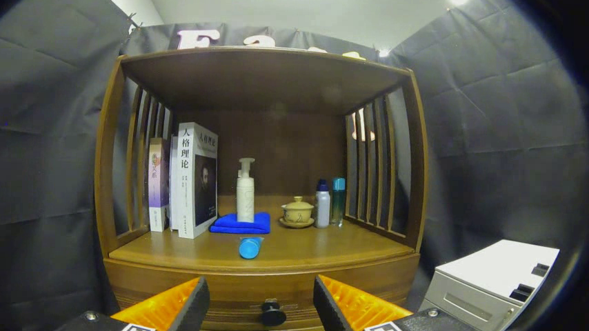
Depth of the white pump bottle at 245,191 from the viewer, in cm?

That's 53.8 cm.

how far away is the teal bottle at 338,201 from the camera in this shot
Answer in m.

It's about 0.595 m away.

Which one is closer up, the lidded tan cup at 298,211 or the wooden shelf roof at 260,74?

The wooden shelf roof is the nearer one.

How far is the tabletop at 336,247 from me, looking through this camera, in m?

Looks like 0.389 m.

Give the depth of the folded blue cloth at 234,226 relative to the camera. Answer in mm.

The depth is 480 mm.

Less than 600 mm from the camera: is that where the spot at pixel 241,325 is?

yes

